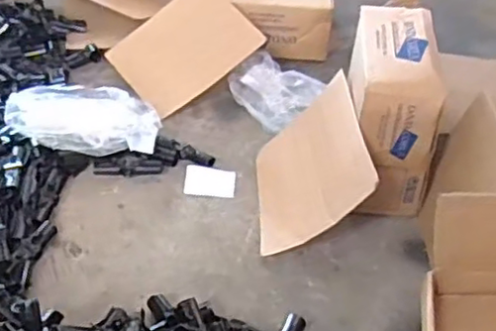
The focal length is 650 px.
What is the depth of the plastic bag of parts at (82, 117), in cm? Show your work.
Endpoints: (3, 120), (162, 125)
Real size ~ 31.0 cm
Size in pixels = sqrt((162 - 3)**2 + (125 - 120)**2) = 159 px
Distance = focal length * real size / size in pixels = 650 * 31.0 / 159 = 126.7 cm
